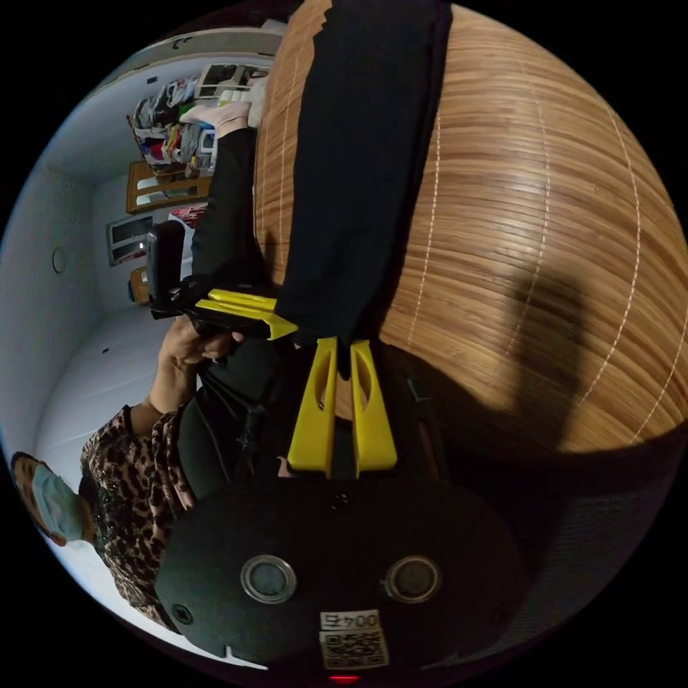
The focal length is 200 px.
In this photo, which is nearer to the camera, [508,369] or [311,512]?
[311,512]

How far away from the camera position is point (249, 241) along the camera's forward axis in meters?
0.313

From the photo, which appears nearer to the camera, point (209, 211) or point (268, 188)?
point (268, 188)

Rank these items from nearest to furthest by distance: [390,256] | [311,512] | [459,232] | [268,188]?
[311,512] → [459,232] → [390,256] → [268,188]

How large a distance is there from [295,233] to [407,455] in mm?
217

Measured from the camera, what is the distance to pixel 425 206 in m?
0.100

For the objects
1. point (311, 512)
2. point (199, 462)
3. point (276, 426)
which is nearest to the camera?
point (311, 512)

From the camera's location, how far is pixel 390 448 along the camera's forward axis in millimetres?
63

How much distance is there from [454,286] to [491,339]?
1.51 inches

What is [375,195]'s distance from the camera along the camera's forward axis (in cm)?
11.4

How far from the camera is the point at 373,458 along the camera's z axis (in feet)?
0.200

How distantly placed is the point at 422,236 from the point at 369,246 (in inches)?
1.63

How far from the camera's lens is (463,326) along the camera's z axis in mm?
111

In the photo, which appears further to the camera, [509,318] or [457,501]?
[509,318]

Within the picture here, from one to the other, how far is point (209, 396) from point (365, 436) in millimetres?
317

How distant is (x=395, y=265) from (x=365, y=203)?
5.2cm

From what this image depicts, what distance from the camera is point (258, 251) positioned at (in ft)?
1.058

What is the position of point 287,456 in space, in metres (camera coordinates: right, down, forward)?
(-0.020, 0.036, 0.060)

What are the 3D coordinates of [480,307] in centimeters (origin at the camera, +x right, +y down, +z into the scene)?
(7.8, -2.4, 9.9)

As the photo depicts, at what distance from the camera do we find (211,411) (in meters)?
0.252

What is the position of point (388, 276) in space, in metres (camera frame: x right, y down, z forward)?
(0.031, -0.053, 0.140)

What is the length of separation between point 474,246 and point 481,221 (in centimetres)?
1.6

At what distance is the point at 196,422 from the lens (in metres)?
0.227
